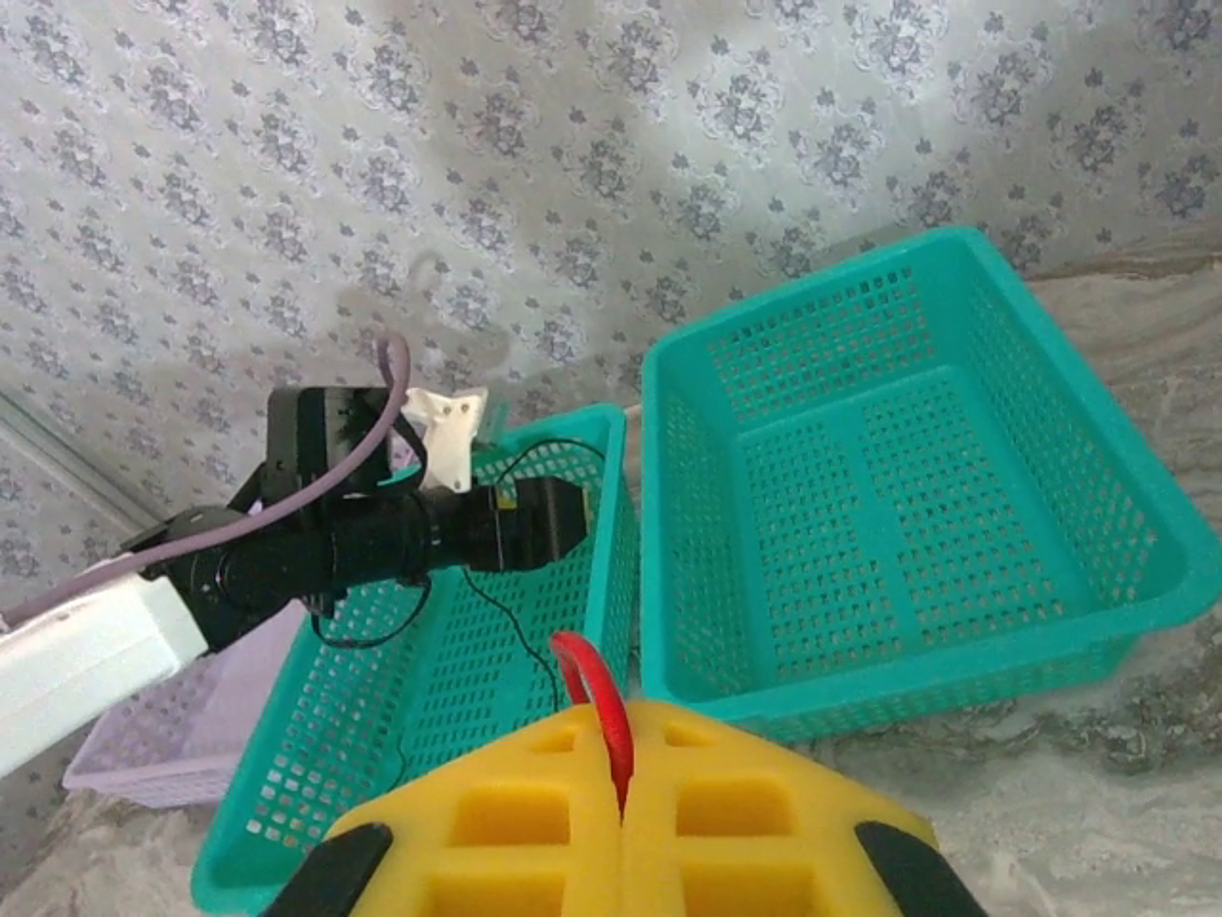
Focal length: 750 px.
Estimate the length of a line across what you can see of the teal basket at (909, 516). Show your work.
Actual size ~ 26.1 cm
Edges: (643, 532), (1135, 430)
Size in the image = sqrt((1135 - 643)**2 + (532 - 430)**2) = 502 px
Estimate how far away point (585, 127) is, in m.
0.575
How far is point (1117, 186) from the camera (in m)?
0.568
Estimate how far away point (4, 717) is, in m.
0.319
